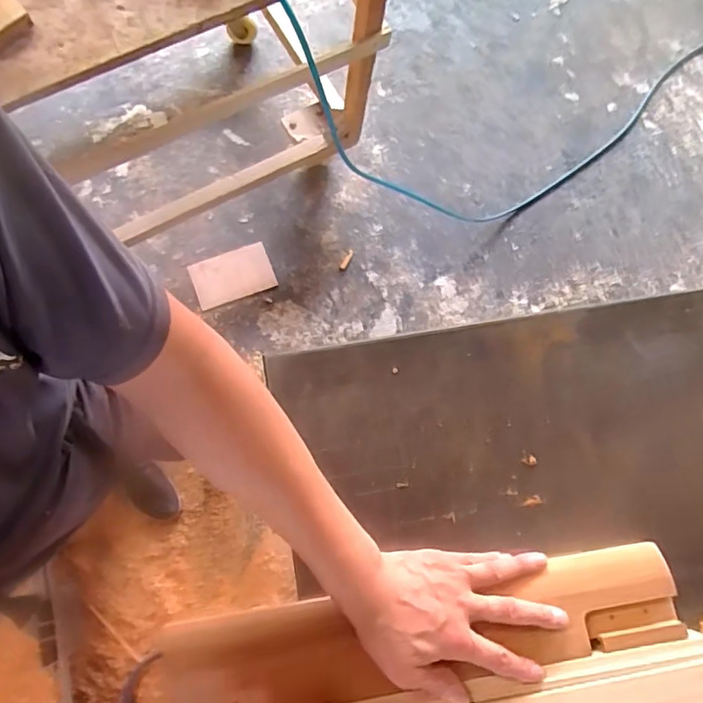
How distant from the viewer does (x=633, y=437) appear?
55.0 cm

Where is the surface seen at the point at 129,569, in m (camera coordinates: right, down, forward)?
(-0.563, 0.551, 1.264)

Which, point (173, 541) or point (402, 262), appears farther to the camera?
point (402, 262)

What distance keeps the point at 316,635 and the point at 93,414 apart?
28.1 cm

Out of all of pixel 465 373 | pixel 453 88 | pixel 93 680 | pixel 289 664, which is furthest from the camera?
pixel 453 88

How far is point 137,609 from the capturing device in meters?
1.245

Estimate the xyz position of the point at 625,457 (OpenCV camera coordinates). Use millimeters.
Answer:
(270, 106, 543)

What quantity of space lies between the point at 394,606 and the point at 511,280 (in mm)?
1378

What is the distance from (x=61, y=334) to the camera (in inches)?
10.88

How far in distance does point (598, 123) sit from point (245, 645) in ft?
6.096

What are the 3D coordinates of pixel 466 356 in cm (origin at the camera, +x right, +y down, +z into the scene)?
(11.3, 0.7, 53.9)

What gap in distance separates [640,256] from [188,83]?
1.597 metres

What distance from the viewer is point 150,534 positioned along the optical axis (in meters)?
1.294

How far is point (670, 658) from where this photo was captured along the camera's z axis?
0.469 metres

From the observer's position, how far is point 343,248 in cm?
156.9

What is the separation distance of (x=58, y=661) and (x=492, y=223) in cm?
159.1

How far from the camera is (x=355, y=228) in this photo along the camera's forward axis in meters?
1.580

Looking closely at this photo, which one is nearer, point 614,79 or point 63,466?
point 63,466

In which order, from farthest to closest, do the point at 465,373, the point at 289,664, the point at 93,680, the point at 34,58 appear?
the point at 93,680
the point at 34,58
the point at 465,373
the point at 289,664

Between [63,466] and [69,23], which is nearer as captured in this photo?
[63,466]

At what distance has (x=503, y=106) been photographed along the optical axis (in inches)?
68.24

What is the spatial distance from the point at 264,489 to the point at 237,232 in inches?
51.78

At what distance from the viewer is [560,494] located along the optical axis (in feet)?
1.713
